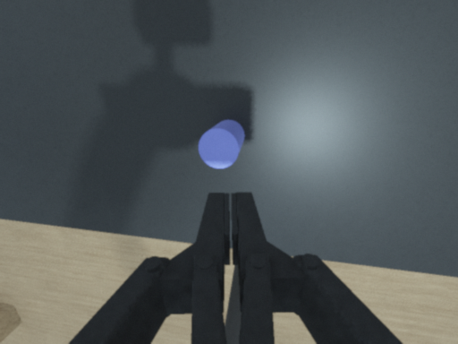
Compared with the jaws, is the surface at (x=385, y=140) on the left or the right? right
In gripper-forward terms, how far away is the cylinder from the tips, in millimetres? around 98 mm
Between the surface at (x=129, y=62) and the surface at (x=450, y=163), which lies closer to the gripper fingers? the surface at (x=129, y=62)
Moving forward 220 mm along where it's aimed, does the hand stay short of the surface at (x=385, y=140)? (Y/N) N
What's the sideways correction so the jaws line up with the cylinder, in millimetres? 6 mm to the left
